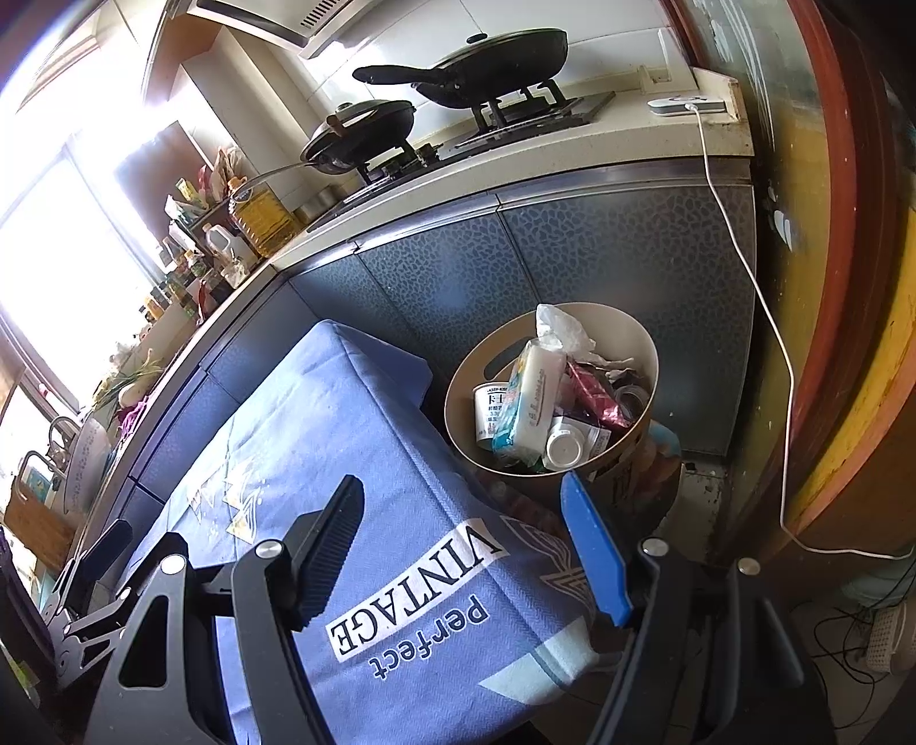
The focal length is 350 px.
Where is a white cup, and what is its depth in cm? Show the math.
Location: (490, 407)
Opposite edges: (490, 382), (490, 450)
Size in pixels = 450 - 382 = 68 px
Physical size ~ 6.9 cm
Depth = focal length * physical size / size in pixels = 350 * 6.9 / 68 = 35.5 cm
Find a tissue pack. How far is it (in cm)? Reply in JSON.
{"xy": [530, 396], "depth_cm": 28.7}
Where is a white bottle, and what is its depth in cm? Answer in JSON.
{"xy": [564, 444], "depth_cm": 25.7}
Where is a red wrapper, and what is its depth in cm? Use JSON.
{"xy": [596, 399], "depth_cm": 27.7}
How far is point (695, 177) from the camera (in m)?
0.28
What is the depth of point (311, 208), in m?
1.07
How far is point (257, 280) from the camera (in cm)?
87.1
